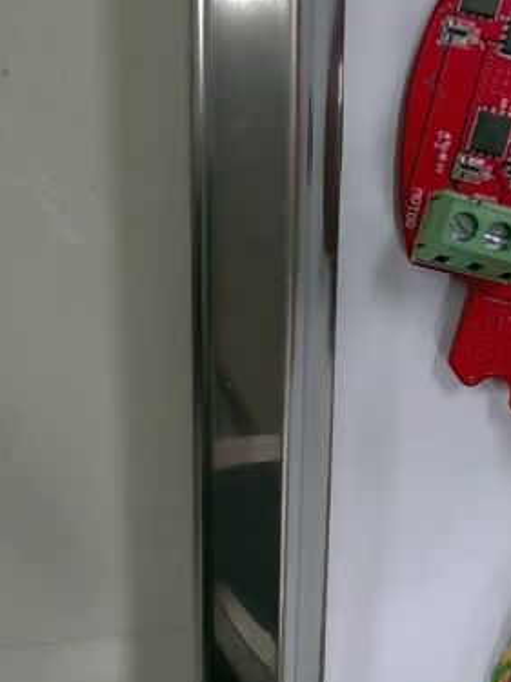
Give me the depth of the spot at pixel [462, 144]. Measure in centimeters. It's roughly 10.5 cm from the lens.
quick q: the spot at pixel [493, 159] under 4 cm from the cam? No
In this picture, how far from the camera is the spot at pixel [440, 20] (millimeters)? Looks like 103 mm.
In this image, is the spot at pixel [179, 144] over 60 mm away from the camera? Yes
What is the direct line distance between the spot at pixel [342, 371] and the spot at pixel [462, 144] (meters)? I'd say 0.037 m.
